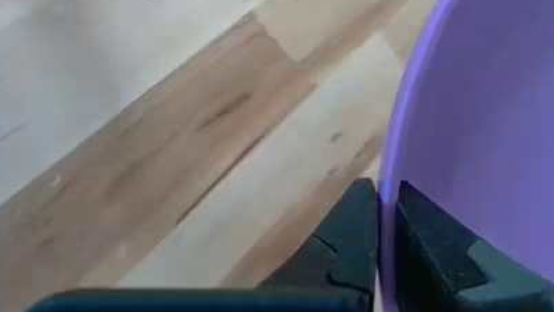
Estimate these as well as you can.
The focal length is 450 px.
From the lens, point <238, 68> is about 190 mm away.
From the lens, point <240, 237> is about 186 mm away.
From the lens, point <489, 107> is about 113 mm away.
